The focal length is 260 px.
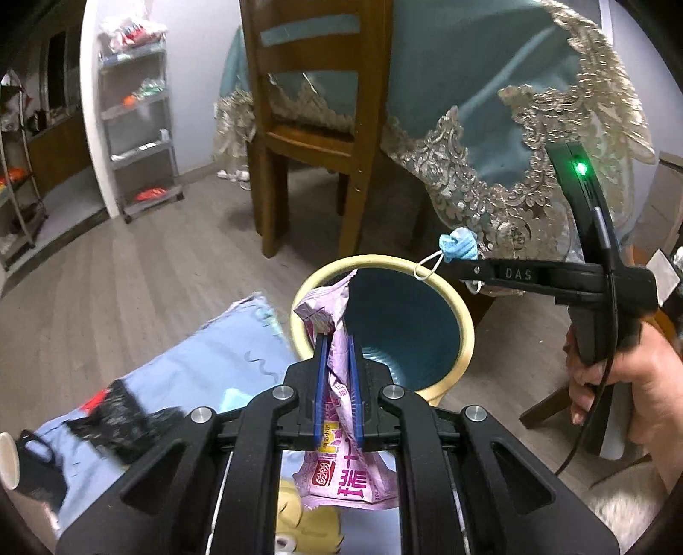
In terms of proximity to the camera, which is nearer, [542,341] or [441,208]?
[441,208]

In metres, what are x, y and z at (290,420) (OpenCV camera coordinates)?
(-0.014, 0.042, 0.070)

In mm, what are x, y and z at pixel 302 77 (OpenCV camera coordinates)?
(-74, -409, 414)

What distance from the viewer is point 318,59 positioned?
1.129 ft

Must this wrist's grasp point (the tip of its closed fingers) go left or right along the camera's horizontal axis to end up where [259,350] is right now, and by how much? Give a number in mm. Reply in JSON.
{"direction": "left", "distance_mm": 102}

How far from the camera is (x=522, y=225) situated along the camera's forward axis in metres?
0.285

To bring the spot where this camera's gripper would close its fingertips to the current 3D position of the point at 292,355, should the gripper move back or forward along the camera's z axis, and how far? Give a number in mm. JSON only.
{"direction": "forward", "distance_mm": 211}

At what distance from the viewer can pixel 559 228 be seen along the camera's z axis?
257mm

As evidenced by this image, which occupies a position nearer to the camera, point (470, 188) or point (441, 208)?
point (470, 188)

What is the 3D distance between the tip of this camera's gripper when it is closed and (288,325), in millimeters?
544

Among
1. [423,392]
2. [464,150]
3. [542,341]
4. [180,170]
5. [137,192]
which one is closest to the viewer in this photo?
[423,392]

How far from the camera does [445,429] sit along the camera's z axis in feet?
0.217

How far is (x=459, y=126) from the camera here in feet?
0.963

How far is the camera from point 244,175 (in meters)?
1.268

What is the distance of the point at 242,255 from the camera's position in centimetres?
83.8

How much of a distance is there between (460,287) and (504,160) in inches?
8.93

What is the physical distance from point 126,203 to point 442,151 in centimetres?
138.6

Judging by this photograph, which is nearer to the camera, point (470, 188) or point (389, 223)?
point (470, 188)

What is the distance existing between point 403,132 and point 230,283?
616 mm

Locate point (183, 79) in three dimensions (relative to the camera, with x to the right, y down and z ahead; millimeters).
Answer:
(-795, -1026, 868)

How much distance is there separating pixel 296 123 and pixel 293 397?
25.28 inches

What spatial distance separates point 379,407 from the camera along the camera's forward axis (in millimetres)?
75

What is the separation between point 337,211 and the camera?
3.451 feet

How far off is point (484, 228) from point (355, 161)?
25.3cm

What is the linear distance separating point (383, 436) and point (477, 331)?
2.364 ft

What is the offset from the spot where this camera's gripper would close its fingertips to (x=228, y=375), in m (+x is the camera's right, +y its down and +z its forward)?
(-0.139, 0.086, 0.166)

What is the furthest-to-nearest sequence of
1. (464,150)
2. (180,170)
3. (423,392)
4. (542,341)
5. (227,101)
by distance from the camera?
(180,170) > (542,341) > (227,101) > (464,150) > (423,392)
